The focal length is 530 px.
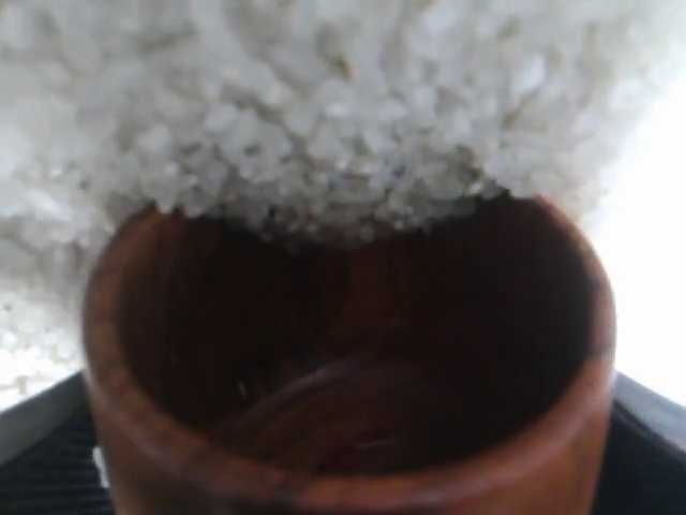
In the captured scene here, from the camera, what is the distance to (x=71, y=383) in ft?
0.294

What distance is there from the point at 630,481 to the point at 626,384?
1.4cm

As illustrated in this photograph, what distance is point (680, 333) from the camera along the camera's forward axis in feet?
0.897

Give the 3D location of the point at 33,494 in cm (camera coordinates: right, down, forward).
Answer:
(-4.2, 3.5, 7.2)

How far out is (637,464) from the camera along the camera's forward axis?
3.02 inches

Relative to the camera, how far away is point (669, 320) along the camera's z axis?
0.255 metres

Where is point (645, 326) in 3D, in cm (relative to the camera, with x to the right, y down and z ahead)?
(14.3, 4.3, 25.1)

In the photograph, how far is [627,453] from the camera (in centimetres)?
7.8

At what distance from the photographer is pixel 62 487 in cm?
7.7

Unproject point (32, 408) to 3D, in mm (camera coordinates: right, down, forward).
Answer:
(-47, 27, 82)

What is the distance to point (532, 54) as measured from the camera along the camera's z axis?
76 mm

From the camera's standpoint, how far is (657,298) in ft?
0.751

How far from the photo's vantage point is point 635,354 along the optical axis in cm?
27.7
